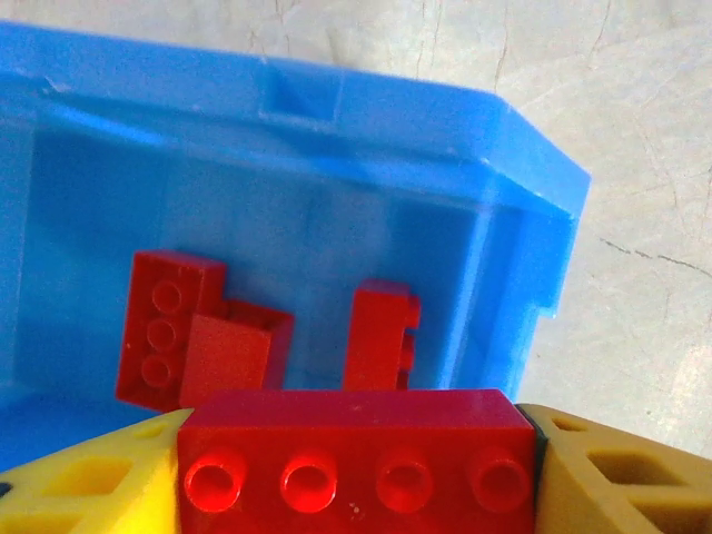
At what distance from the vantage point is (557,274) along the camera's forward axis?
125 millimetres

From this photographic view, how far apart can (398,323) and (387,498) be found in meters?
0.08

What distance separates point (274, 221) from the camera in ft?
0.62

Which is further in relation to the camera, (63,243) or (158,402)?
(63,243)

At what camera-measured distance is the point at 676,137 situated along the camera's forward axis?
0.16 meters

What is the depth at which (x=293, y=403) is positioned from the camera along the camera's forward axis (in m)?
0.08

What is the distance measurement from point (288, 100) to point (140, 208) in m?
0.15

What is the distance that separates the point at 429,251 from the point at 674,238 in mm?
94

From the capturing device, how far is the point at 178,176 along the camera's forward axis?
19.3 centimetres

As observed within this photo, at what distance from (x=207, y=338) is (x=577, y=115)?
16.6 centimetres

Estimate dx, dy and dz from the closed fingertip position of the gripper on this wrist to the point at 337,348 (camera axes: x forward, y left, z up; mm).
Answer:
(97, 7, 0)

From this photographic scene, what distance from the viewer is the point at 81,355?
0.695ft

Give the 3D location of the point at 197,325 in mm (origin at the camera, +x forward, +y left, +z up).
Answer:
(164, 58, -21)

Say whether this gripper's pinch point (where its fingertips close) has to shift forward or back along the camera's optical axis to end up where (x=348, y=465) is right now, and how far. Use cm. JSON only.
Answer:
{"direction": "back", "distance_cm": 2.0}

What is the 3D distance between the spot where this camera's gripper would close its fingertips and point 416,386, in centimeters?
9.8

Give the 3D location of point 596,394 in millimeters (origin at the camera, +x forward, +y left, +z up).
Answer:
(178, -101, -52)

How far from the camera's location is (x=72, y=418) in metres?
0.21

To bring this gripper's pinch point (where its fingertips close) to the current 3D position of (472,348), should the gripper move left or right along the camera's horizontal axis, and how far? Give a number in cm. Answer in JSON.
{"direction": "right", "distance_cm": 4.5}

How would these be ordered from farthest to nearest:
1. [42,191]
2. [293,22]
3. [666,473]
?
[42,191] > [293,22] > [666,473]

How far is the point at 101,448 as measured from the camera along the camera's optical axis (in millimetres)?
72

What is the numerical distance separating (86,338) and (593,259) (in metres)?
0.23

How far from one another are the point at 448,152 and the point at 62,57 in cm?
7.0

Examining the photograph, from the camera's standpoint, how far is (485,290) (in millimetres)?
169

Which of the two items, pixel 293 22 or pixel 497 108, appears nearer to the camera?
pixel 497 108

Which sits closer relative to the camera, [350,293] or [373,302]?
[373,302]

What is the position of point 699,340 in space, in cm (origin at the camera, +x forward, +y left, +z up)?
(17.0, -13.7, -2.8)

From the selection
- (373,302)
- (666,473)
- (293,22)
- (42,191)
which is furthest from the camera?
(42,191)
